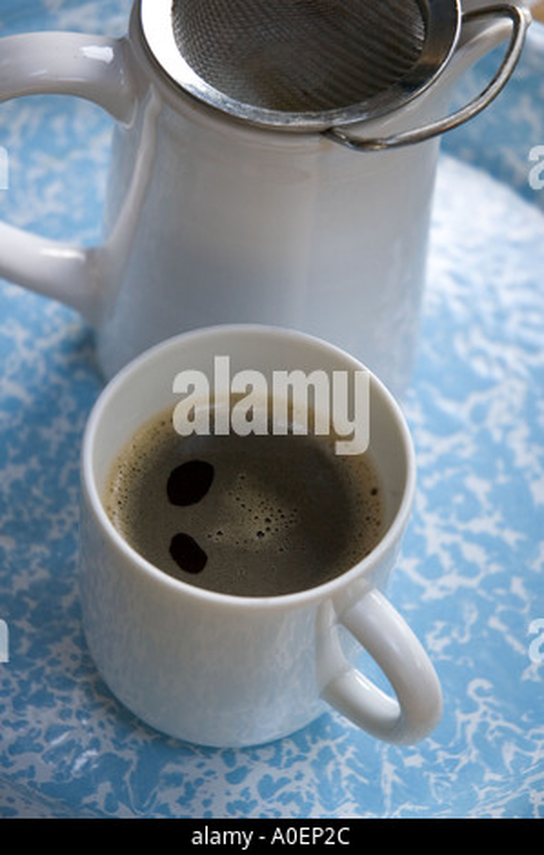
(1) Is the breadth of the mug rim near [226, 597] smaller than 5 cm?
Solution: No
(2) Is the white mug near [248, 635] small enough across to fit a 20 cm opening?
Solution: Yes
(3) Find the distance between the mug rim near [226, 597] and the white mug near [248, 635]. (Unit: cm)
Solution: 1.3 cm
